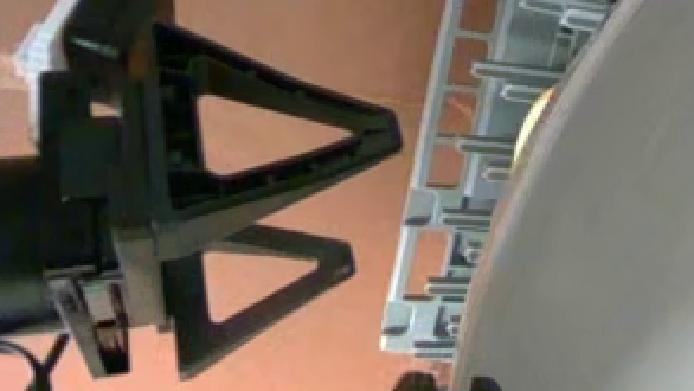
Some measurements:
Between the surface at [486, 86] and the surface at [323, 276], the one closer to the camera is the surface at [323, 276].
Measured from the camera, the farther of the surface at [339, 27] and the surface at [46, 197] is the surface at [339, 27].
The direct distance between the surface at [486, 86] and the surface at [389, 316] works out to 7.5 inches.
The z-distance from the camera to the surface at [389, 316] is 22.9 inches.
The camera is separated from the surface at [377, 48] by 22.6 inches.
From the surface at [46, 197] to the surface at [427, 342] it is 15.3 inches.
Between the surface at [339, 27] and the surface at [323, 276], the distance is 11.7 inches.
The estimated depth of the surface at [427, 342] from the camera is 22.5 inches.
